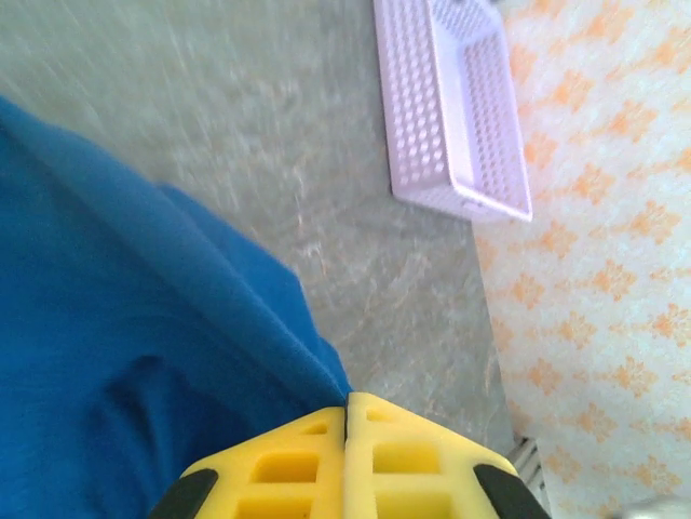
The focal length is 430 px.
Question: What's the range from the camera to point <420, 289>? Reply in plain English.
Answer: Close to 514 millimetres.

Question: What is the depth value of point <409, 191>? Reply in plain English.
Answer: Depth: 483 millimetres.

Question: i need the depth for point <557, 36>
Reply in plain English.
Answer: It's 627 millimetres away.

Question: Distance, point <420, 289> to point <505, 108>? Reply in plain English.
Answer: Looks like 344 millimetres.

